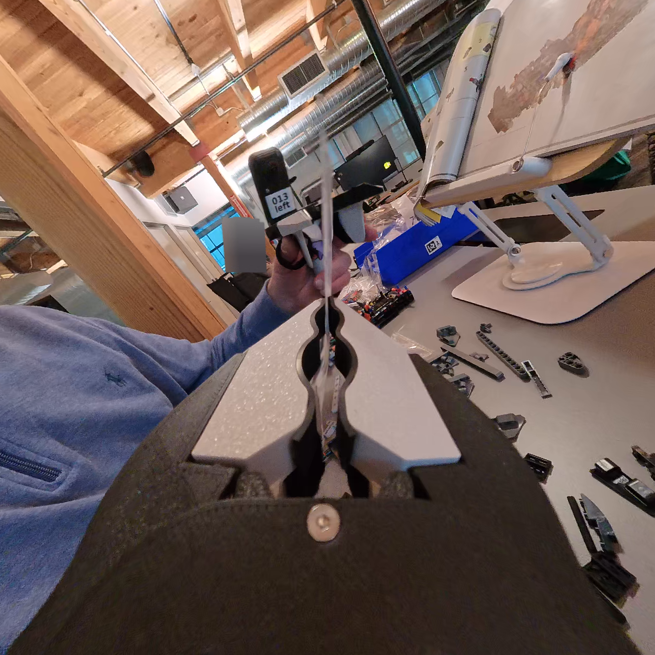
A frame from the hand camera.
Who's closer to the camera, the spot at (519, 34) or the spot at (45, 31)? The spot at (519, 34), I think.
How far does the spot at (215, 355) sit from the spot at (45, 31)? About 378.6 centimeters, straight-line.
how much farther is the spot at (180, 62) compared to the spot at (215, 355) The spot at (180, 62) sits 300.2 centimeters further back.
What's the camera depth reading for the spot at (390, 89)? Looks like 104.9 centimeters.
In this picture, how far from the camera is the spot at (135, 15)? I'd say 268.1 centimeters.
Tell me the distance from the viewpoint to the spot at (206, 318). Roughly 91.7 centimeters.
